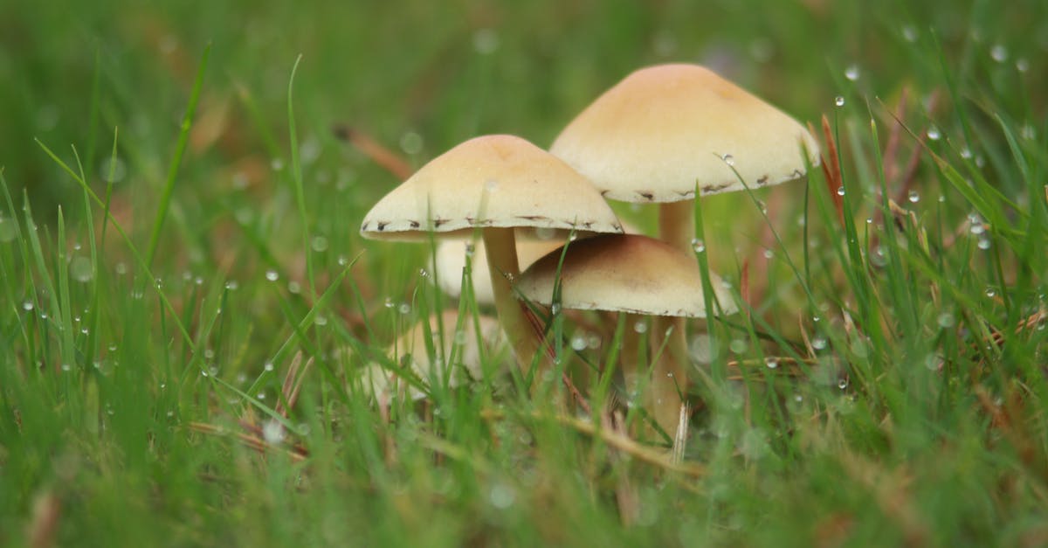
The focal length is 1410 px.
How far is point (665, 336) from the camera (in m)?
0.245
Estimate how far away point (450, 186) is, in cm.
21.6
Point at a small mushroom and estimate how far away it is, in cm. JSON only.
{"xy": [628, 292], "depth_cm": 22.2}
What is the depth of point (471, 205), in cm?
21.3
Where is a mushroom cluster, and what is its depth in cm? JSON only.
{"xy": [571, 190], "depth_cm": 21.7}
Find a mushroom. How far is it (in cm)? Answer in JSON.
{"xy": [682, 149], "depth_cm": 22.5}
